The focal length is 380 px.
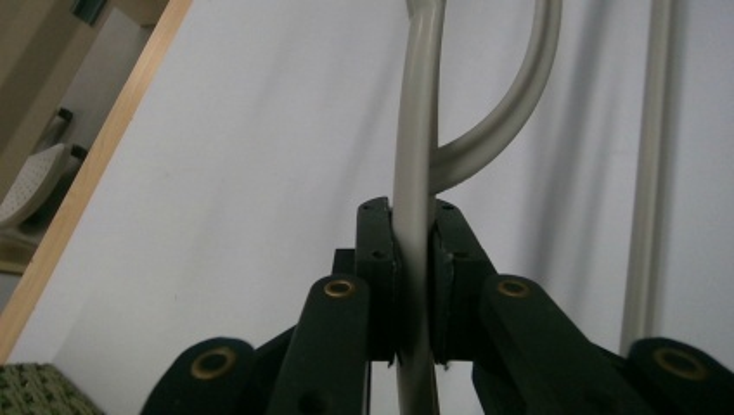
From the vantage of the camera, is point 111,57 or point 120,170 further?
point 111,57

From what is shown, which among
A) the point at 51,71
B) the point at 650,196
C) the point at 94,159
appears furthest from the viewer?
the point at 51,71

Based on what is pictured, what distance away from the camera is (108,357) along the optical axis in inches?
11.18

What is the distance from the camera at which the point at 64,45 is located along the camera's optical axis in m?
1.176

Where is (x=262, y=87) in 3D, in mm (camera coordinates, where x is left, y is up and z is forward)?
(90, 102, 318)

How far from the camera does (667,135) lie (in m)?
0.179

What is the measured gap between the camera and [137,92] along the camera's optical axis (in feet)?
1.446

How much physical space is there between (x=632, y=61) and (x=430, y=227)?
18.1 cm

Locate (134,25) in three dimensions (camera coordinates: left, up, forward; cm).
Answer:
(114.0, 88.9, 181.5)

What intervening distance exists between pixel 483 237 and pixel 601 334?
0.067 meters

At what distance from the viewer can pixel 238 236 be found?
10.65 inches

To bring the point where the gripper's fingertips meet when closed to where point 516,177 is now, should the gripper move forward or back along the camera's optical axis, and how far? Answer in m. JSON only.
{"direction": "forward", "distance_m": 0.089}

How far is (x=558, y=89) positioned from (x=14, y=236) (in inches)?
78.06

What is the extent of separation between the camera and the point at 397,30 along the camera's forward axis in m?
0.276

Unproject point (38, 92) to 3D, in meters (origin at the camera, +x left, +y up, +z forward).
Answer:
(1.007, 0.351, 1.140)

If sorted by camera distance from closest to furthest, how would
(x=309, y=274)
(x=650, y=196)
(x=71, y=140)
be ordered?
(x=650, y=196) → (x=309, y=274) → (x=71, y=140)

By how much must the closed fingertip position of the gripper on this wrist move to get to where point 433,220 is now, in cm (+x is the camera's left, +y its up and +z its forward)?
(-0.7, 0.4, -1.8)

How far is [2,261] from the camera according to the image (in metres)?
1.099

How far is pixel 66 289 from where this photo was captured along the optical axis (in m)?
0.334

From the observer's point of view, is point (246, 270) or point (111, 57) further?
point (111, 57)

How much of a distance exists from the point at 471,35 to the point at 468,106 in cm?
5.5

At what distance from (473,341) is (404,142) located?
48 mm

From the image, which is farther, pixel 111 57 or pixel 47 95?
pixel 111 57

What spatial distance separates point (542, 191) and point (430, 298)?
0.443 feet

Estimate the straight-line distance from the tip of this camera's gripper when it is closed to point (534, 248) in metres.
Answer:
0.104

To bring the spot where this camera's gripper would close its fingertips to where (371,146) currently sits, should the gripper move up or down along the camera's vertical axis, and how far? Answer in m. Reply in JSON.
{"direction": "up", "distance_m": 0.048}

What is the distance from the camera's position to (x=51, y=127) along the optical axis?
1.753m
